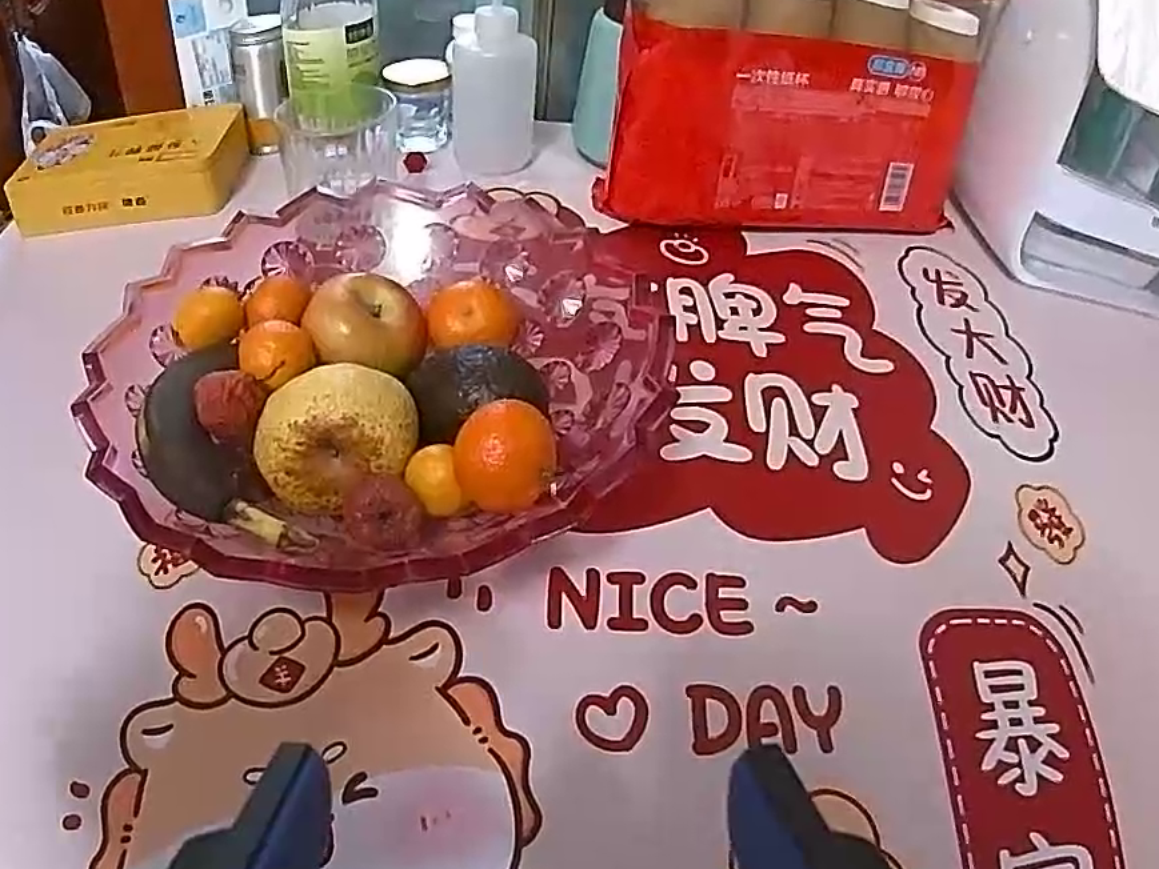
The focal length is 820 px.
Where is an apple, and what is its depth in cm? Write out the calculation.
Position in the image: (359, 316)
Endpoints: (306, 308), (426, 333)
Span in the image = sqrt((426 - 306)**2 + (333 - 308)**2) = 123 px
Real span ~ 6.1 cm
Depth = focal length * real span / span in the image = 820 * 6.1 / 123 = 40.7 cm
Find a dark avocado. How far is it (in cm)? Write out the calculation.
Position in the image: (462, 376)
Endpoints: (417, 404), (532, 367)
Span in the image = sqrt((532 - 417)**2 + (404 - 367)**2) = 121 px
Real span ~ 5.4 cm
Depth = focal length * real span / span in the image = 820 * 5.4 / 121 = 36.6 cm
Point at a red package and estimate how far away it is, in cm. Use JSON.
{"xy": [751, 129], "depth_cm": 47.5}
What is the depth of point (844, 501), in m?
0.402
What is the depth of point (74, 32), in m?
1.493
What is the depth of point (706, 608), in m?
0.361
